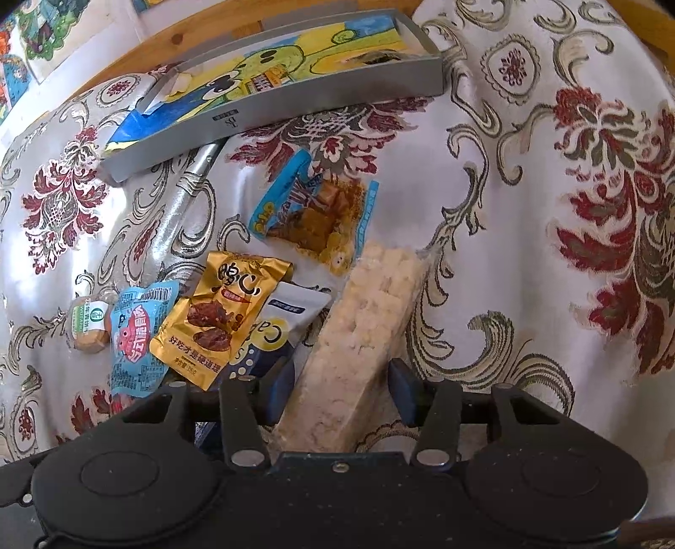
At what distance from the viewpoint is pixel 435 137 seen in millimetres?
190

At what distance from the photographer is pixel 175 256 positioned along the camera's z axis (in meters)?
0.22

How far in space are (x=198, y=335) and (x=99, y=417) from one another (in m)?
0.13

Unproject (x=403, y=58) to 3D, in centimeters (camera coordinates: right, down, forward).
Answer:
(4.9, -18.4, 19.7)

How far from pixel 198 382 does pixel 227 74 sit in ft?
1.34

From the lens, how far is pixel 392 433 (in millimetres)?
137

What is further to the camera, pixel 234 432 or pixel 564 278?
pixel 564 278

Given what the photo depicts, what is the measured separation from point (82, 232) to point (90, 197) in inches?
1.64

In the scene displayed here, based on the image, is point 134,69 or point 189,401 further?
point 134,69

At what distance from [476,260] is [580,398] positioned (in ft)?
0.34

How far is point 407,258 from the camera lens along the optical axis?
17.3cm

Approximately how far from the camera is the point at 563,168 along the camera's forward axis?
0.14 m

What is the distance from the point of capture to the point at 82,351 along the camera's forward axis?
21.4 centimetres

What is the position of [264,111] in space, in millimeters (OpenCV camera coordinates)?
(-65, -150, 229)

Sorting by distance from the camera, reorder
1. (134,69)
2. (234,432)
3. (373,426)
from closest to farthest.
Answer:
(234,432), (373,426), (134,69)

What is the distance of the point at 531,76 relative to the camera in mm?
166

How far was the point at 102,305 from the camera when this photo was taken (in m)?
0.22

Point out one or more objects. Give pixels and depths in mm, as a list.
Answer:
- pale crumbly bar [359, 338]: 140 mm
